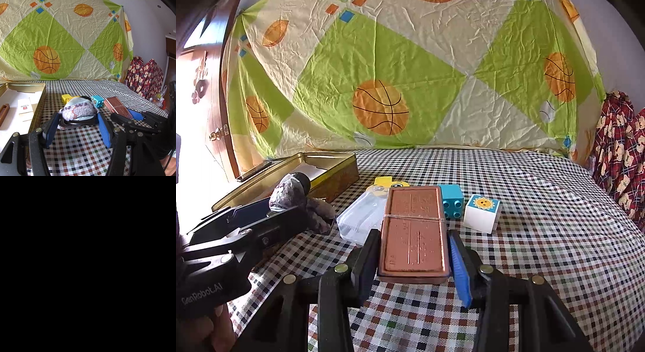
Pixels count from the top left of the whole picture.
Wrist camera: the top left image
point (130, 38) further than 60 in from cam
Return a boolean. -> false
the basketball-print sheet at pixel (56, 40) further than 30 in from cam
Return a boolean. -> false
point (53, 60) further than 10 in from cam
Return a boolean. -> true
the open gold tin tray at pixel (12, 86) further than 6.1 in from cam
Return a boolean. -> true
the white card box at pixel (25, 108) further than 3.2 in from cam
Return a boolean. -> true
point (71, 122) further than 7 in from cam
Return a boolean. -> false
